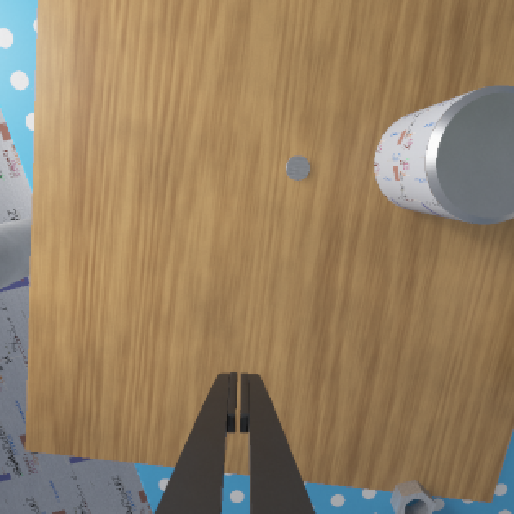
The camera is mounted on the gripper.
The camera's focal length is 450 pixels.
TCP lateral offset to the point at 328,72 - right: 6.5 centimetres
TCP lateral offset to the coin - right: 4.3 centimetres
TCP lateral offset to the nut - right: 15.9 centimetres
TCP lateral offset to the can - right: 12.5 centimetres
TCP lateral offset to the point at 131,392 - left: 9.7 centimetres
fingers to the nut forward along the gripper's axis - 23.9 centimetres
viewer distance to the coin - 35.1 centimetres
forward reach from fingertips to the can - 13.2 centimetres
